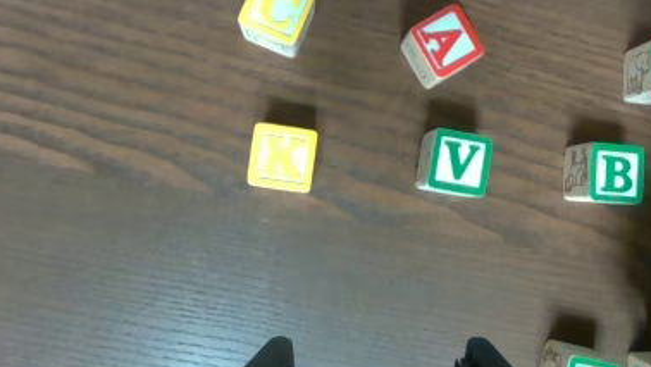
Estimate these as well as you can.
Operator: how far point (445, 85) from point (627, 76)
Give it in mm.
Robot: 106 mm
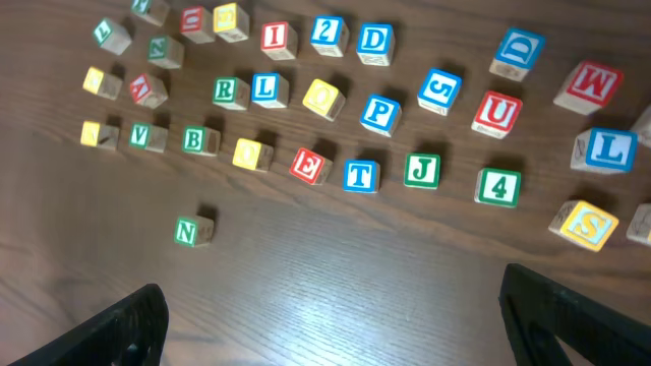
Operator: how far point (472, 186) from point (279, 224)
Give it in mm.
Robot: 206 mm
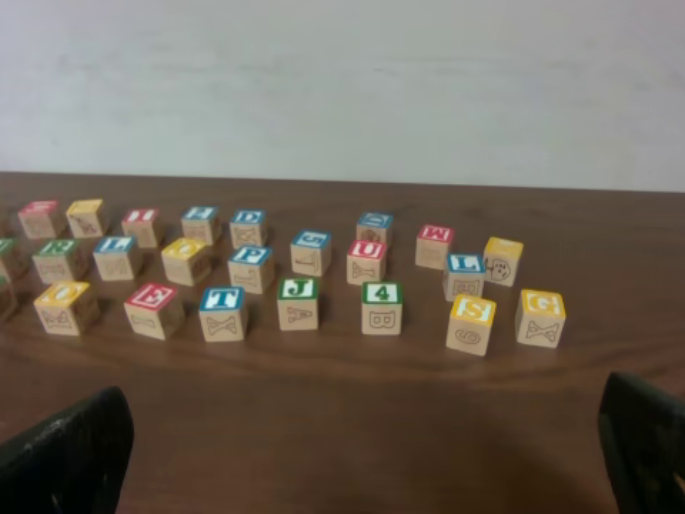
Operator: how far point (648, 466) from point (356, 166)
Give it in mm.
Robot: 555 mm
